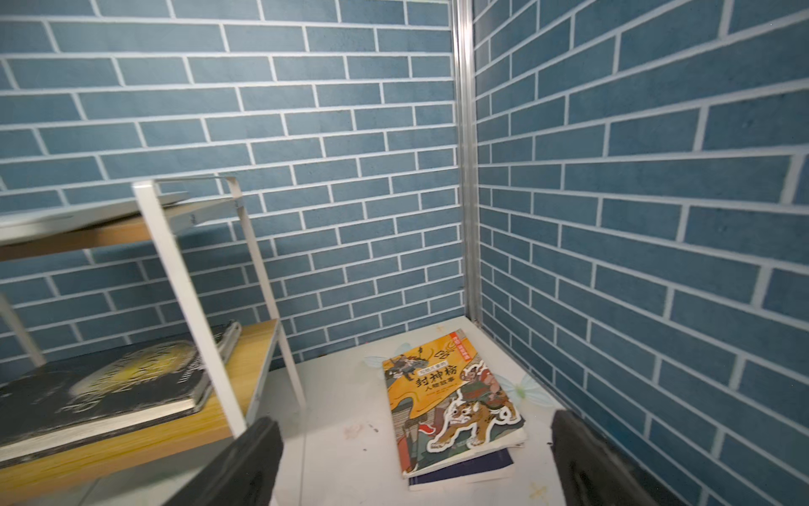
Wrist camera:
Operator: Let me know the depth of the colourful book. Answer in centimeters.
Robot: 45.2
Operator: To get my fingers lined up with the colourful book, which way and how far do I move sideways? Answer in centimeters.
Robot: 6.8 to the right
